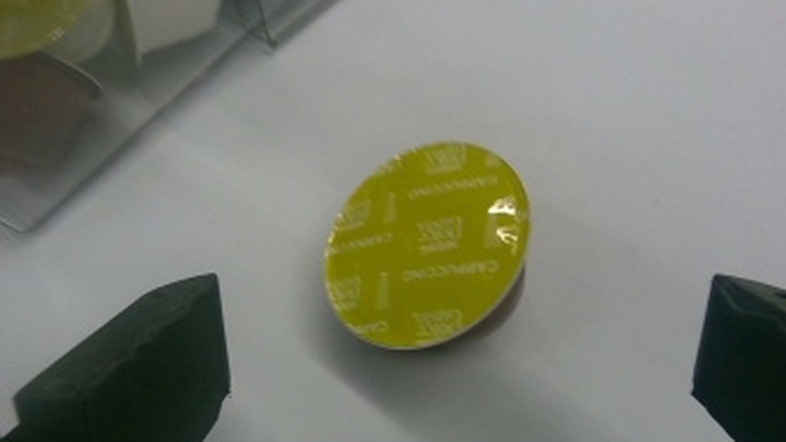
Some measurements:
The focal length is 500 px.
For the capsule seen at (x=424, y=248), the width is 5.3 cm.
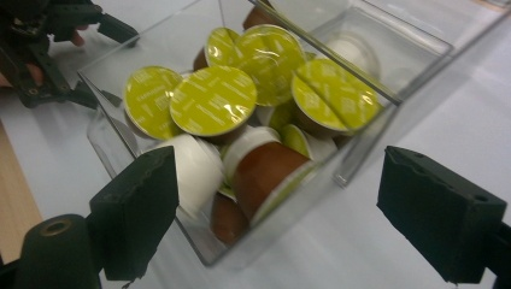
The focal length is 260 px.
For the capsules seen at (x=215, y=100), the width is 5.3 cm.
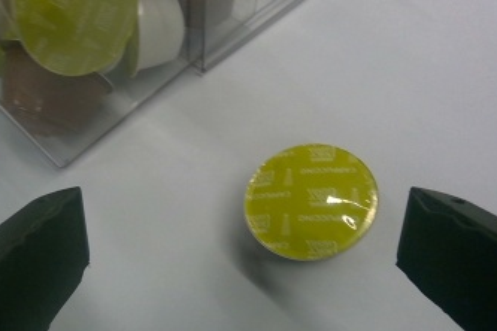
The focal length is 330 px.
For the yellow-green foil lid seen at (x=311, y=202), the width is 5.2 cm.
